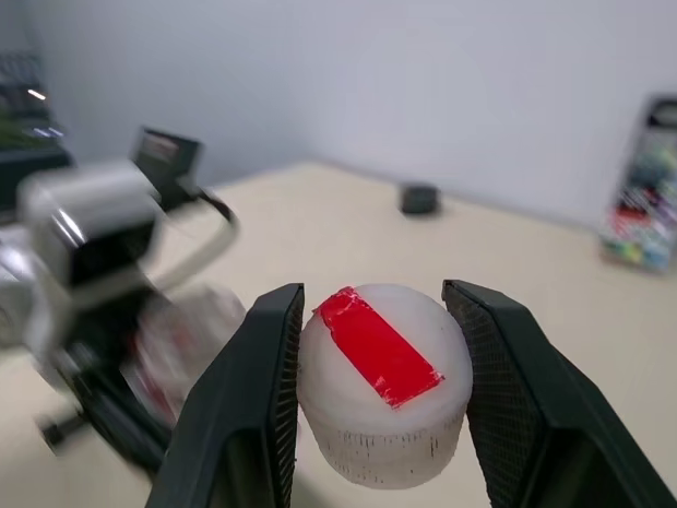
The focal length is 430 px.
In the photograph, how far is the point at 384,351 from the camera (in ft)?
0.25

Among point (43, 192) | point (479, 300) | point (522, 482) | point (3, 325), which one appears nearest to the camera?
point (522, 482)

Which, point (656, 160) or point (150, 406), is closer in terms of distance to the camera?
point (150, 406)

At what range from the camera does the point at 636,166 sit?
0.49 m

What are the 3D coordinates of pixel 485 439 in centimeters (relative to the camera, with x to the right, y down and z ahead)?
(2.7, 3.4, 7.8)

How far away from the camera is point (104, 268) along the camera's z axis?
0.581ft

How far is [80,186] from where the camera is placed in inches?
6.41

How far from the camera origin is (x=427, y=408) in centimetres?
7.3

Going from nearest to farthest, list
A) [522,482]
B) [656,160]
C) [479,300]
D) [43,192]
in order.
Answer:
[522,482], [479,300], [43,192], [656,160]

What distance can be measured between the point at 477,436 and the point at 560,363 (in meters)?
0.03

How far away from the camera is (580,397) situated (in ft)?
0.20

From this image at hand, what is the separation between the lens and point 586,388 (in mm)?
64

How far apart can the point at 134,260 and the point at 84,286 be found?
0.02 metres

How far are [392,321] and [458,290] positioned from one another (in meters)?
0.02

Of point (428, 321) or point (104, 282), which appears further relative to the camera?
point (104, 282)

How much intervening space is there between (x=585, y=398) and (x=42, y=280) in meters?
0.20

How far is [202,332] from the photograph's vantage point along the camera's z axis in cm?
17.7

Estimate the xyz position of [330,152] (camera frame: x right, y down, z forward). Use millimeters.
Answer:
(-16, -203, 865)

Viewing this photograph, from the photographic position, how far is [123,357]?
0.18 metres

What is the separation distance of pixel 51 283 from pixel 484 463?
0.568 feet

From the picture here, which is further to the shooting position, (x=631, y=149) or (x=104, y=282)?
(x=631, y=149)

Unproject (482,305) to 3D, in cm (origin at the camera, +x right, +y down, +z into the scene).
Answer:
(2.8, 1.0, 8.3)

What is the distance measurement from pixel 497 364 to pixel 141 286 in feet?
0.60
